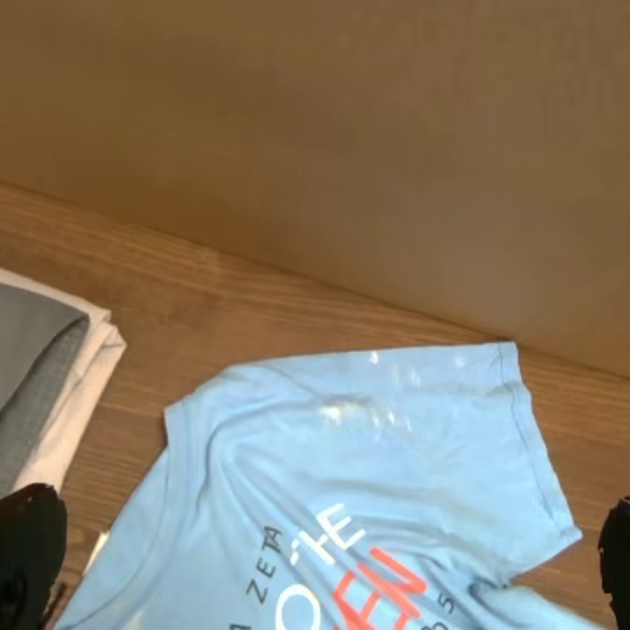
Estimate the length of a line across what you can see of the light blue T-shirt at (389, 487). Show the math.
Real size ~ 35.2 cm
Endpoints: (135, 491), (556, 485)
Size in pixels = sqrt((556 - 135)**2 + (491 - 485)**2) = 421 px
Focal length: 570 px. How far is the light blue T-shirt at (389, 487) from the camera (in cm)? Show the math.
Depth = focal length * real size / size in pixels = 570 * 35.2 / 421 = 47.7 cm
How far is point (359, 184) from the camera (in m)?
0.400
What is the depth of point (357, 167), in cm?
38.3
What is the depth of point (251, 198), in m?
0.439
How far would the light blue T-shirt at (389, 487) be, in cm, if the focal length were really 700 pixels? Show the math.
Depth = focal length * real size / size in pixels = 700 * 35.2 / 421 = 58.5 cm
